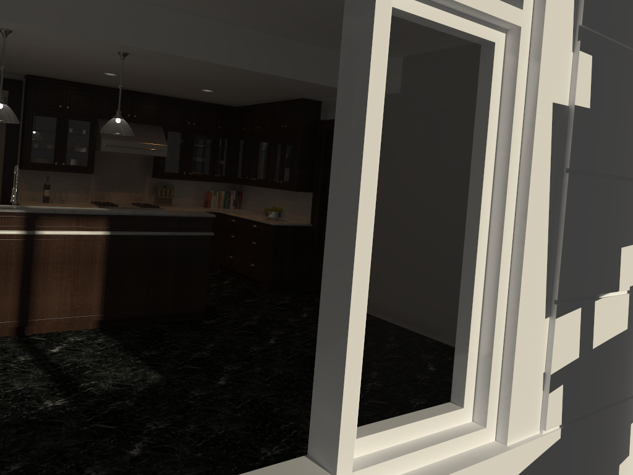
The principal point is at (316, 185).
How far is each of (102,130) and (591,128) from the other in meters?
4.24

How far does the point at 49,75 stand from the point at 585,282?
6925mm

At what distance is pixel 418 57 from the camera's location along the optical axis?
6.00 m

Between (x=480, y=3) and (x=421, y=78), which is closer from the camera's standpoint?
(x=480, y=3)

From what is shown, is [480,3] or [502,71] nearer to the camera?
[480,3]

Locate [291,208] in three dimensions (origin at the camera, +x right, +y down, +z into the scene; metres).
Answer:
(-0.36, 0.32, 7.94)

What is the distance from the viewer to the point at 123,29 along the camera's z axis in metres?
4.86

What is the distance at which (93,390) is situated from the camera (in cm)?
368

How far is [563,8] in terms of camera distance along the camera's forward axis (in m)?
2.15

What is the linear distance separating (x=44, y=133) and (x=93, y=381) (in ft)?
15.0

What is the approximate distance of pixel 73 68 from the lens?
6.43m

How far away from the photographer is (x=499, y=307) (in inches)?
82.7

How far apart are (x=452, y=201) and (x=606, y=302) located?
3.03 metres

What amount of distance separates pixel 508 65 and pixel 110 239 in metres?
4.00

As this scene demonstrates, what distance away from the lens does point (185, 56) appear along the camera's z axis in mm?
5196

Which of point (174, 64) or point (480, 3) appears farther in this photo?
point (174, 64)

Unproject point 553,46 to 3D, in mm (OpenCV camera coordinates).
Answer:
(921, -540, 2119)

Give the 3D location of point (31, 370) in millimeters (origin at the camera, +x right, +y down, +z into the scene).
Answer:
(-2060, 1330, 3941)

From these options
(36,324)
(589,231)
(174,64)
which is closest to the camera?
(589,231)

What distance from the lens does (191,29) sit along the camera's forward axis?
205 inches

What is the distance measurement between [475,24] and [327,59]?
4237 millimetres

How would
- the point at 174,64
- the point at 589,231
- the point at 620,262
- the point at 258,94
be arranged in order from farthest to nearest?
the point at 258,94 → the point at 174,64 → the point at 620,262 → the point at 589,231

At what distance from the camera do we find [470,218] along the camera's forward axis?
2135 mm
